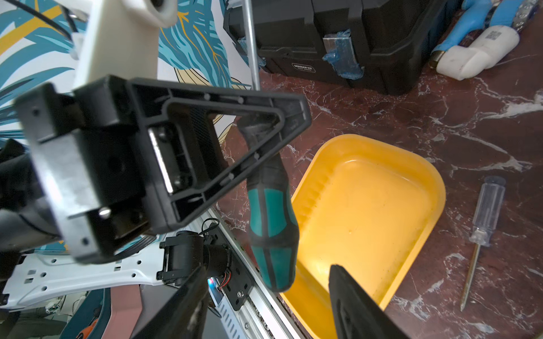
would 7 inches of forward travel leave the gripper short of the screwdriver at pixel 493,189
No
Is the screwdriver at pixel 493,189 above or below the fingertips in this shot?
Above
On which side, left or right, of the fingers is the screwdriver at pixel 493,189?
Right
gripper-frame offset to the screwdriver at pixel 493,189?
Right by 10.0 inches, down by 1.2 inches and forward by 4.8 inches
